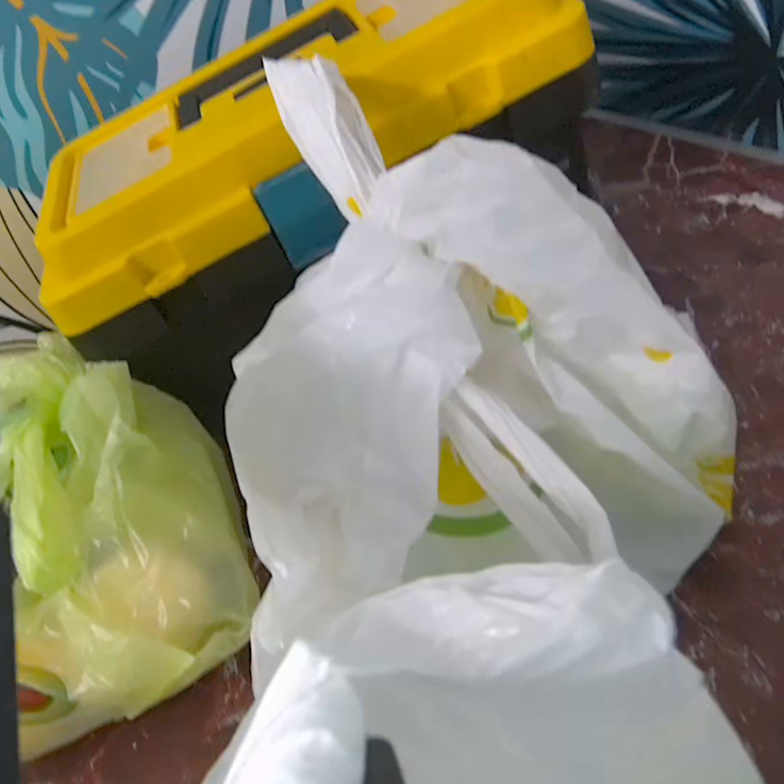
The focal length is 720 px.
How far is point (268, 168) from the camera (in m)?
0.415
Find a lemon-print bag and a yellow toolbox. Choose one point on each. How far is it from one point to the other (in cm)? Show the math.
Lemon-print bag: at (482, 410), depth ≈ 27.1 cm
Yellow toolbox: at (190, 214), depth ≈ 42.0 cm
Offset across the image ≈ 17.3 cm
Depth offset = 42.0 - 27.1 = 14.9 cm
Total distance = sqrt(offset across the image^2 + depth offset^2) = sqrt(17.3^2 + 14.9^2) = 22.8 cm
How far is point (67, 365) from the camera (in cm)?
44.6
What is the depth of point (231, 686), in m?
0.392
